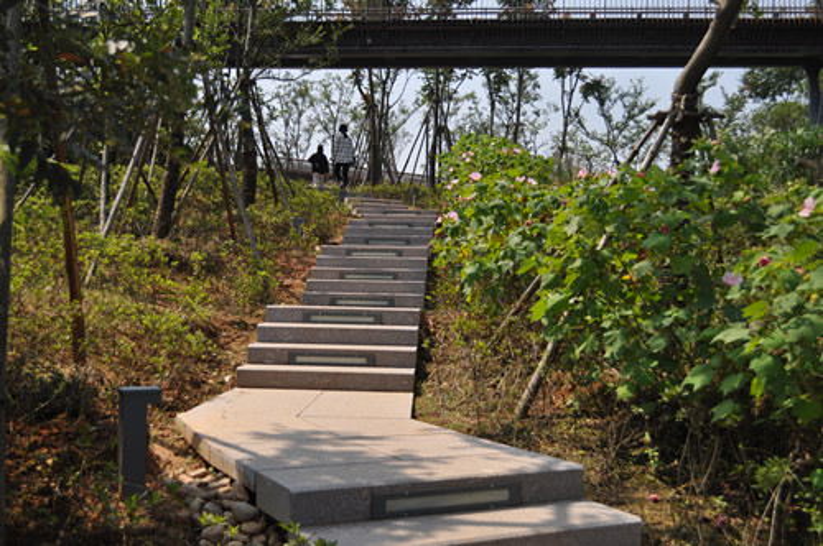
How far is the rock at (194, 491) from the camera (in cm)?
394.8
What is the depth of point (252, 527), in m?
3.72
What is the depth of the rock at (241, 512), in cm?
380.0
